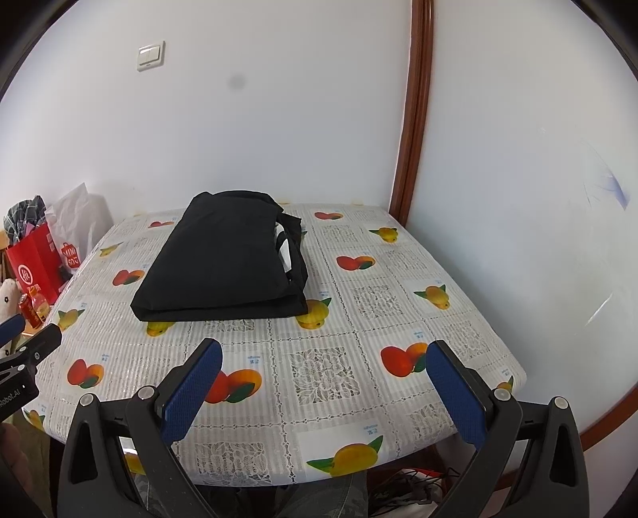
**Question:** How far is the surface at [352, 324] from where the picture was taken?
**Answer:** I'd say 14.6 inches.

**Question:** How far is the surface at [331, 443] from where the picture was taken?
**Answer:** I'd say 8.8 inches.

**Question:** How far is the surface at [232, 103] from where the picture was taken?
**Answer:** I'd say 21.0 inches.

**Question:** How far is the surface at [516, 247] from where the picture was taken?
**Answer:** I'd say 15.7 inches.

**Question:** How far is the surface at [300, 96] from where the picture was taken?
**Answer:** I'd say 22.3 inches.

